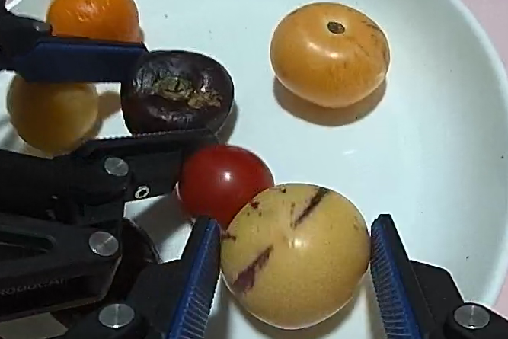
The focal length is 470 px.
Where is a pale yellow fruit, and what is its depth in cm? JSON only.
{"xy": [295, 248], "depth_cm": 11.0}
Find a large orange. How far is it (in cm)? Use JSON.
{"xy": [87, 7], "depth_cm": 19.1}
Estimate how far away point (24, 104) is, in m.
0.168
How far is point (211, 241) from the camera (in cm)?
11.3
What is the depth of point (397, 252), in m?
0.104
